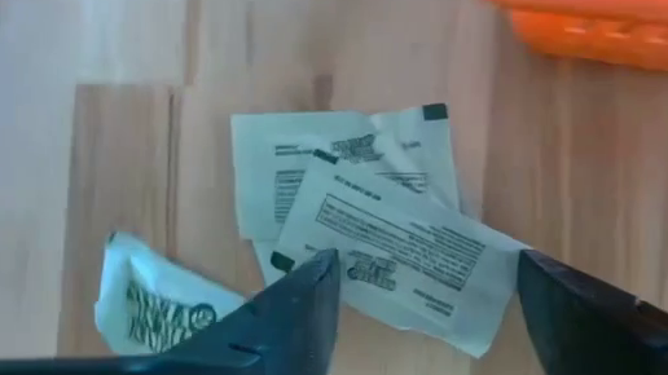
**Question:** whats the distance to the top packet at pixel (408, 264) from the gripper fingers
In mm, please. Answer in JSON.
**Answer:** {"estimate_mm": 11}

